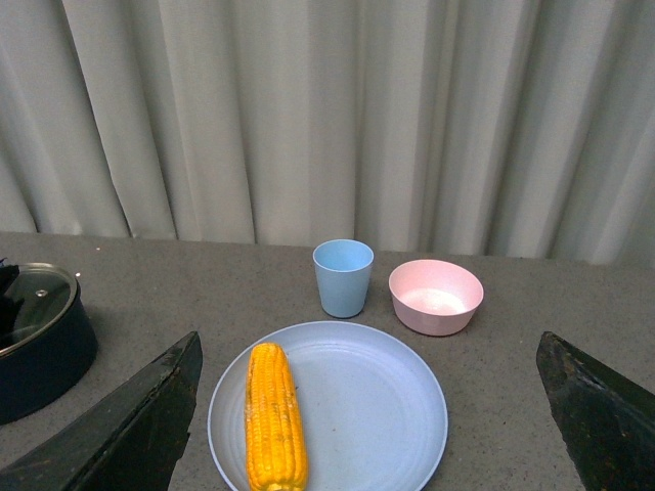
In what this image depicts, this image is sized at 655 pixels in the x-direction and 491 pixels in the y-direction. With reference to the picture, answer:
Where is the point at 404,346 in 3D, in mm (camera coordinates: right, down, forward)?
(85, 106, 449)

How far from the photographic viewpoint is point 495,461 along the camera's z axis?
1.207 feet

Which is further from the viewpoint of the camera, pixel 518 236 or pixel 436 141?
pixel 518 236

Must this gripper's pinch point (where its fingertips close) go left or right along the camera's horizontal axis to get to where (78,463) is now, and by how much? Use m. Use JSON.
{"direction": "left", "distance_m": 0.045}

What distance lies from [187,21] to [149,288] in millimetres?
371

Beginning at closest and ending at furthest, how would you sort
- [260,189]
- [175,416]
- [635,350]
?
1. [175,416]
2. [635,350]
3. [260,189]

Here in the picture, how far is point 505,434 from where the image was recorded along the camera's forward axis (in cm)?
39.1

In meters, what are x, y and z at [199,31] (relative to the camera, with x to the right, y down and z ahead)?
(-0.168, -0.287, 0.528)

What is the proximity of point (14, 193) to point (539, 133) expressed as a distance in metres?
0.884

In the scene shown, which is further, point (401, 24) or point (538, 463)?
point (401, 24)

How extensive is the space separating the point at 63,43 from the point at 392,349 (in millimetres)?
615

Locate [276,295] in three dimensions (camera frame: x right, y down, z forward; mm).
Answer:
(-73, 64, 586)

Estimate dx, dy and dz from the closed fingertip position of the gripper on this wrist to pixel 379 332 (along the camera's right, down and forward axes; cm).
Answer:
(5.1, 7.3, 37.1)

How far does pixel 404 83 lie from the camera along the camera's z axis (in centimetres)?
56.0

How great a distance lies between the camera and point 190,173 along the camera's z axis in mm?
642

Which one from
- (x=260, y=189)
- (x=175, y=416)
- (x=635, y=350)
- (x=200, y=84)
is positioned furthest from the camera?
(x=260, y=189)

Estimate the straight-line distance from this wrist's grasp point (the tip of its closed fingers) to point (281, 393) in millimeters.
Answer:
303

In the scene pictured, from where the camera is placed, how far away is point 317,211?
0.657m

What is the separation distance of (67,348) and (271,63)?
1.419 ft

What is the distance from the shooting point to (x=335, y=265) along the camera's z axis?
56.0 centimetres

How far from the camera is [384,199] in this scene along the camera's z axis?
65.9 centimetres

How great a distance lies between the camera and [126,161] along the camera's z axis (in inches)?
25.12

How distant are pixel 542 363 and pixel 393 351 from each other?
14.58 inches

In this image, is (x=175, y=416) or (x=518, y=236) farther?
(x=518, y=236)

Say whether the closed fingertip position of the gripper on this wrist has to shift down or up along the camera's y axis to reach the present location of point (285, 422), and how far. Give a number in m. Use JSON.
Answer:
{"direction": "down", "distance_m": 0.126}

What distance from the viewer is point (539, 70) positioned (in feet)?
1.854

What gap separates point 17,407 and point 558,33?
2.530 ft
